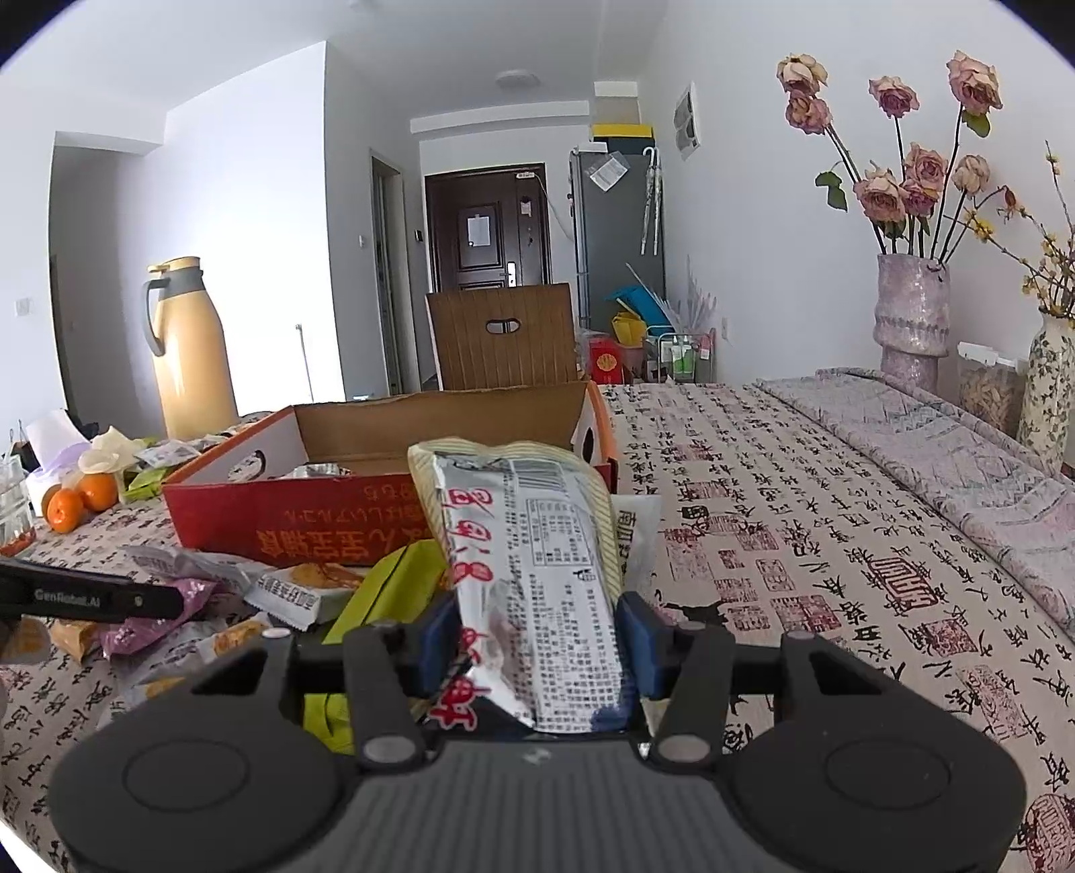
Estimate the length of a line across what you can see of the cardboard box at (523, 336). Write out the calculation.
True size: about 37.8 cm
Edge pixels: (434, 342), (573, 333)
Size in pixels = sqrt((573 - 434)^2 + (342 - 333)^2) = 139 px
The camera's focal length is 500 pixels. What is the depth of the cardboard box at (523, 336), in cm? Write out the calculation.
Distance from the camera = focal length * true size / size in pixels = 500 * 37.8 / 139 = 136.0 cm
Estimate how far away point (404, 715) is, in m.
0.064
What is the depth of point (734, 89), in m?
1.272
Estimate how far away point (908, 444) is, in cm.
45.6
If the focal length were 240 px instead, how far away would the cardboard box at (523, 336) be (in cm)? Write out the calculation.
Distance from the camera = focal length * true size / size in pixels = 240 * 37.8 / 139 = 65.3 cm
